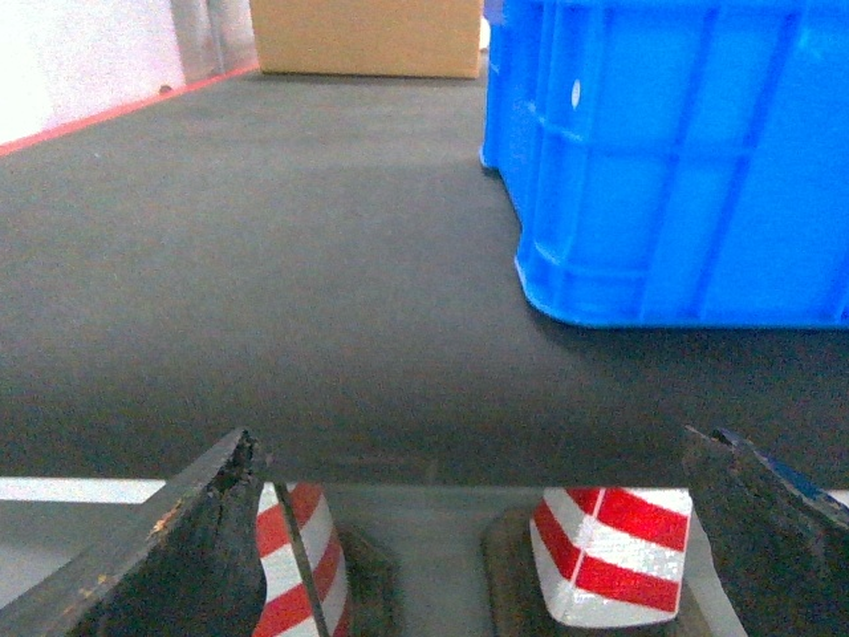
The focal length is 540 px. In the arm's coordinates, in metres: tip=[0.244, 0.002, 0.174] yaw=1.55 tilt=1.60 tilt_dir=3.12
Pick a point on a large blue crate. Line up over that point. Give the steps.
Large blue crate: at (667, 136)
Where the gripper would land: below the image
Offset right in the image ≈ 0.083 m
Offset up in the image ≈ 0.146 m
Image right, in the arm's axes = (cos(yaw), sin(yaw)) = (cos(1.55), sin(1.55)) = (0.021, 1.000)
Image up, in the arm's axes = (-sin(yaw), cos(yaw)) = (-1.000, 0.021)
Move = offset right · image right + offset up · image up = 0.083 · (0.021, 1.000) + 0.146 · (-1.000, 0.021) = (-0.144, 0.086) m
Goal = tip + move = (0.244, 0.002) + (-0.144, 0.086) = (0.100, 0.088) m
Distance to move = √((-0.144)² + 0.086²) = 0.168 m
Lined up before moving (within 0.02 m)? 0.168 ≥ 0.02, so no
